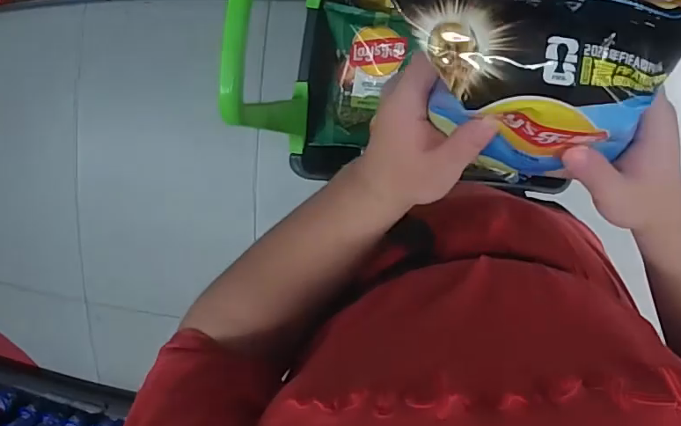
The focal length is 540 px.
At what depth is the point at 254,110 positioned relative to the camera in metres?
0.622

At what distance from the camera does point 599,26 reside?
222mm

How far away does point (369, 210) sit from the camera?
384 millimetres

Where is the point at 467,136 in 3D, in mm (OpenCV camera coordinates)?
(77, -46, 320)

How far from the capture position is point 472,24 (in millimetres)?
242

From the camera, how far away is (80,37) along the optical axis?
142.6 centimetres

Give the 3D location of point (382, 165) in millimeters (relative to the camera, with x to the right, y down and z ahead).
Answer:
(28, -32, 369)

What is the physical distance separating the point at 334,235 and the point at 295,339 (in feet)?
0.266

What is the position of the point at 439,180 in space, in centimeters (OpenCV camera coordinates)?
(6.5, -2.1, 35.2)

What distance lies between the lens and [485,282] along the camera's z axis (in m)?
0.330

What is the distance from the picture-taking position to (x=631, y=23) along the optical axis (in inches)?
8.67

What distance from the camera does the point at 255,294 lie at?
14.80 inches

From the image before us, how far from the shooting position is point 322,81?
75.5cm
